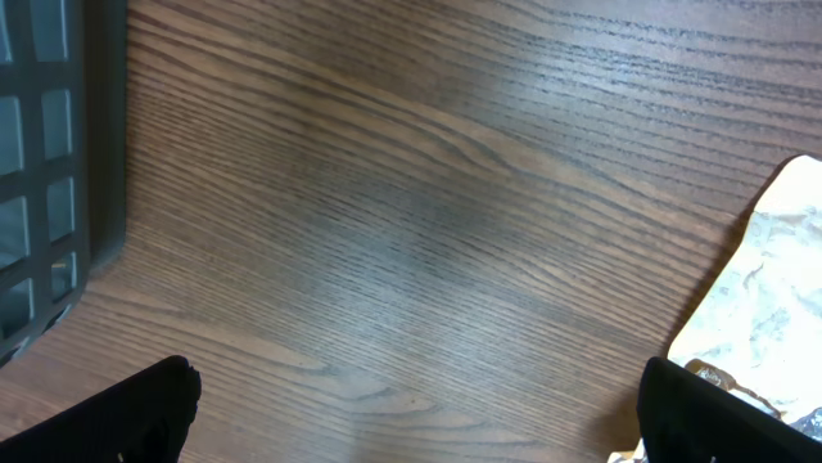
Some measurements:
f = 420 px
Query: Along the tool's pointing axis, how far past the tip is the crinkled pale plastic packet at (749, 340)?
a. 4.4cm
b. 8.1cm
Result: b.
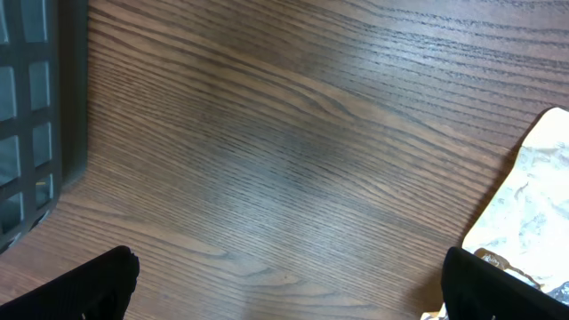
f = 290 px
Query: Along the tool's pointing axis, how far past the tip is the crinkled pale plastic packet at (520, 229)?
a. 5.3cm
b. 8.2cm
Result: b.
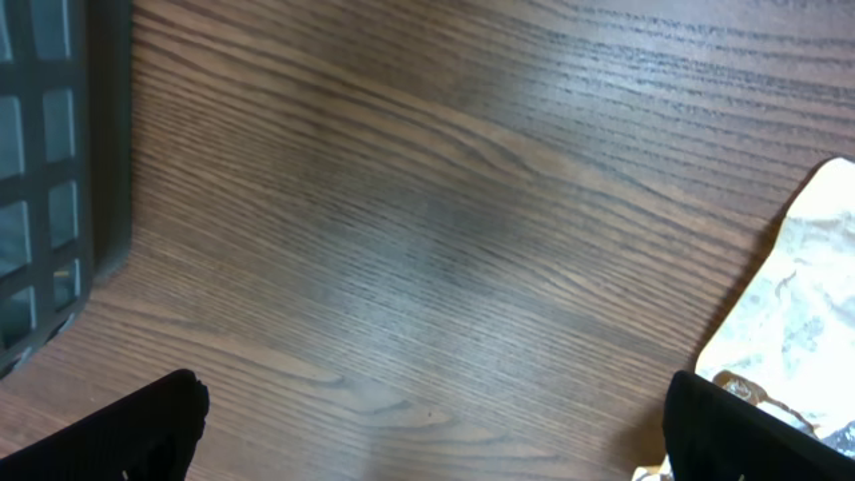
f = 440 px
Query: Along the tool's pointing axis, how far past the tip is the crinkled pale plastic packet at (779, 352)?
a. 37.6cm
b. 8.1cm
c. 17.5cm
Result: b.
